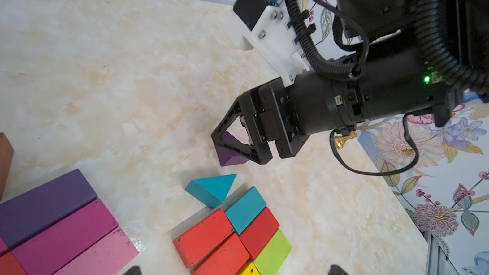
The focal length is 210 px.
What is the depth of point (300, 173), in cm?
36.6
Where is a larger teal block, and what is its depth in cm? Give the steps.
Pixel: (244, 211)
Endpoints: (237, 201), (254, 219)
Size in the image = √((254 - 237)² + (219 - 201)²) = 25 px
Actual size ≈ 3.0 cm
Depth = focal length · actual size / size in the image = 210 · 3.0 / 25 = 25.2 cm
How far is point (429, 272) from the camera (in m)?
0.468
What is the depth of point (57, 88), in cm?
21.5
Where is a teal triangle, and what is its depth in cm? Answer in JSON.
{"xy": [217, 185], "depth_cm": 23.2}
